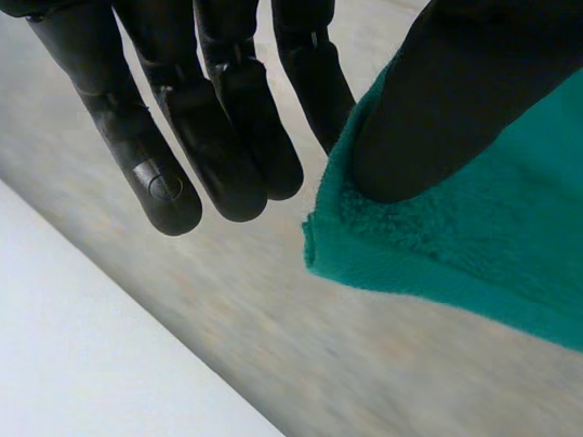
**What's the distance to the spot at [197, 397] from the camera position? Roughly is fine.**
around 22in

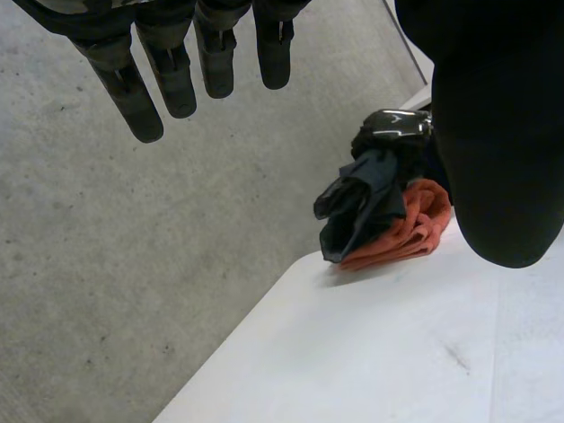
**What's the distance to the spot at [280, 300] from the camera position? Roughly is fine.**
around 31in

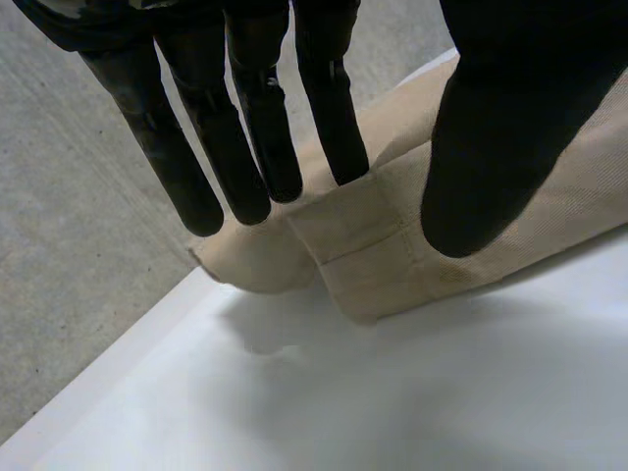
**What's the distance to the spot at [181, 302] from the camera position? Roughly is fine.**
around 15in

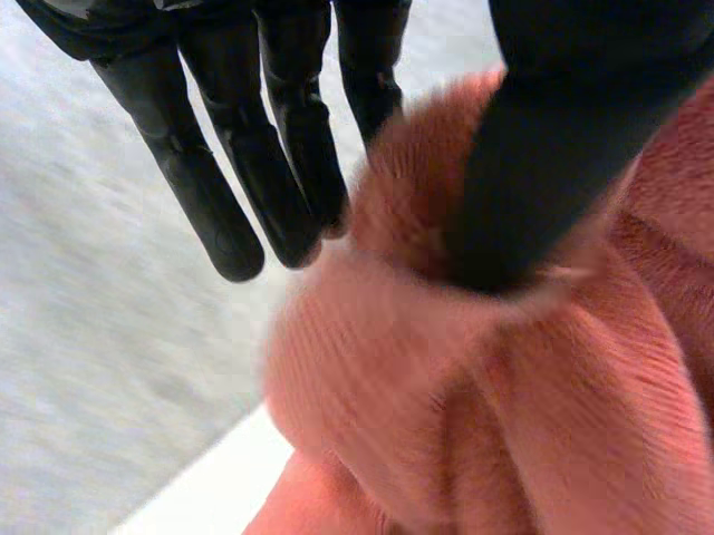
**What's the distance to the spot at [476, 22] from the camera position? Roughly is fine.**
around 44in

